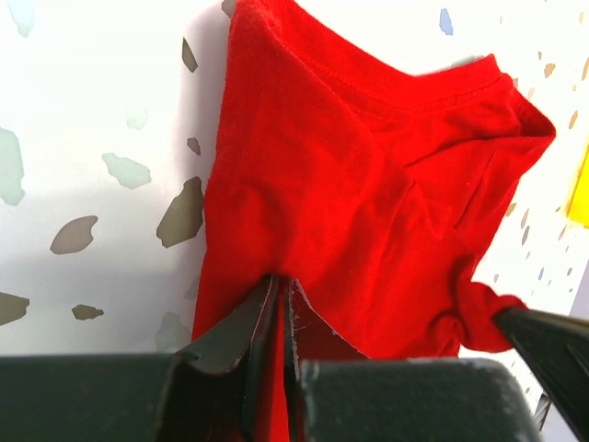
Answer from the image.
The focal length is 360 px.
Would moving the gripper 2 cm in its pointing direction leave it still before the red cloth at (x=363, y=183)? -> yes
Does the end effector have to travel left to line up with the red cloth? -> no
